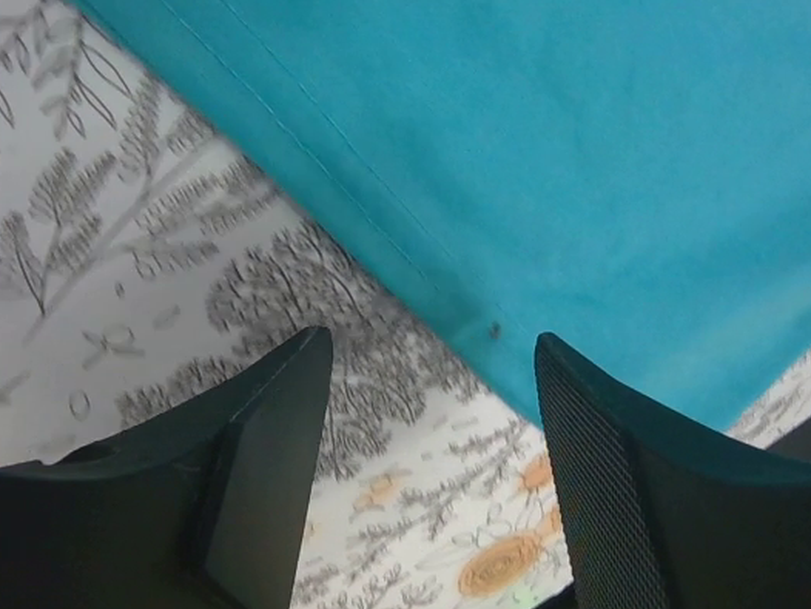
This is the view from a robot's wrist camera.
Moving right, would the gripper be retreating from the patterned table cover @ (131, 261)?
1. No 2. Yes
2
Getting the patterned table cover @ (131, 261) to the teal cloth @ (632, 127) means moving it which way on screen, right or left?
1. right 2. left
1
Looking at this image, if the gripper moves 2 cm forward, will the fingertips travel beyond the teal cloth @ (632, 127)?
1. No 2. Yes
1
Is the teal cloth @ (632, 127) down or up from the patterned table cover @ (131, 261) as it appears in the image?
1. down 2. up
2
